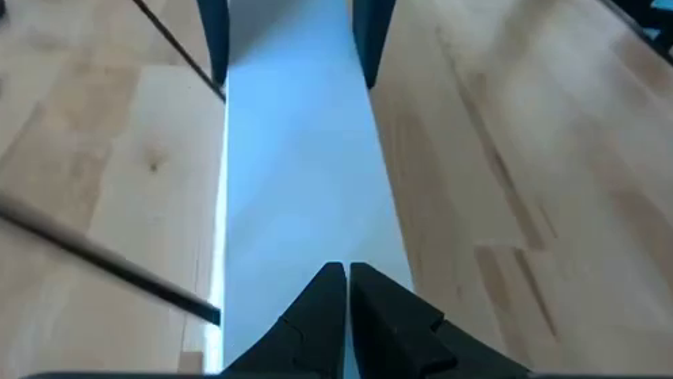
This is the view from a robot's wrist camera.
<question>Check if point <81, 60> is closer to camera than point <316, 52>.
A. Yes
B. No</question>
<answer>B</answer>
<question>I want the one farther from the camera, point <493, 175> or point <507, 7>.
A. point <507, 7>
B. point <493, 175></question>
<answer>A</answer>
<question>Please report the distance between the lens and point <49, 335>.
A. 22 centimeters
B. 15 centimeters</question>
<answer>B</answer>
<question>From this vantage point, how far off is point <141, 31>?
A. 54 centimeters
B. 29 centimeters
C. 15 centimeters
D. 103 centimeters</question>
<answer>B</answer>
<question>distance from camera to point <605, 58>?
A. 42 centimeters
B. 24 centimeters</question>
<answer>A</answer>
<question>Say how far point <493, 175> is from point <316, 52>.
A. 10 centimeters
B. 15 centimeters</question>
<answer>B</answer>
